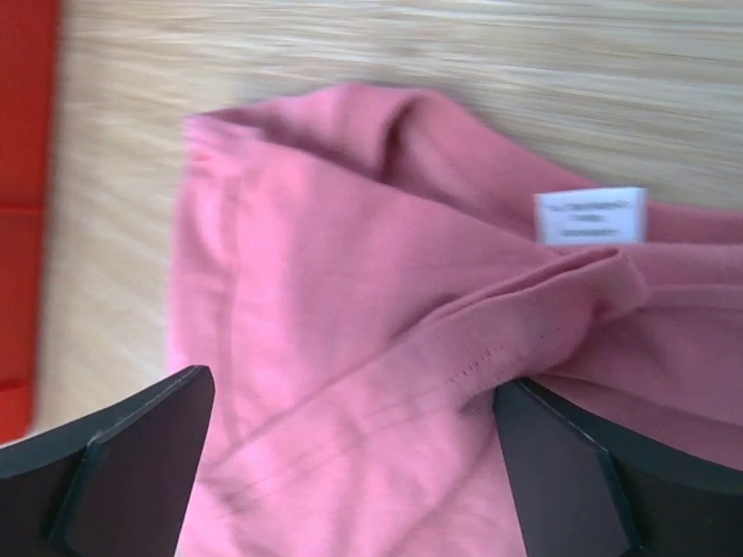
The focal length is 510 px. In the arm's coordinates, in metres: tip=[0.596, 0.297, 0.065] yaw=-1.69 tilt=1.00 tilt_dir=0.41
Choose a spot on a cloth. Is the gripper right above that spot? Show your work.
Cloth: pixel (364, 281)
Spot straight below the gripper: (382, 367)
Error right in the picture ~ -0.011 m
Error up in the picture ~ 0.027 m
Picture right, in the arm's axes = (cos(yaw), sin(yaw)) = (cos(-1.69), sin(-1.69)) = (-0.119, -0.993)
Picture up, in the arm's axes = (-sin(yaw), cos(yaw)) = (0.993, -0.119)
Move = error right * picture right + error up * picture up = -0.011 * (-0.119, -0.993) + 0.027 * (0.993, -0.119) = (0.028, 0.008) m
Target = tip + move = (0.596, 0.297) + (0.028, 0.008) = (0.624, 0.305) m
Distance to move = sqrt(0.028**2 + 0.008**2) = 0.029 m
Lined up (within 0.02 m)? 0.029 >= 0.02, so no
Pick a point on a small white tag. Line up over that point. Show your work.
Small white tag: pixel (608, 215)
Spot straight below the gripper: (382, 367)
Error right in the picture ~ 0.061 m
Error up in the picture ~ 0.045 m
Picture right, in the arm's axes = (cos(yaw), sin(yaw)) = (cos(-1.69), sin(-1.69)) = (-0.119, -0.993)
Picture up, in the arm's axes = (-sin(yaw), cos(yaw)) = (0.993, -0.119)
Move = error right * picture right + error up * picture up = 0.061 * (-0.119, -0.993) + 0.045 * (0.993, -0.119) = (0.037, -0.066) m
Target = tip + move = (0.596, 0.297) + (0.037, -0.066) = (0.633, 0.231) m
Distance to move = sqrt(0.037**2 + (-0.066)**2) = 0.076 m
Lined up before moving (within 0.02 m)? 0.076 >= 0.02, so no
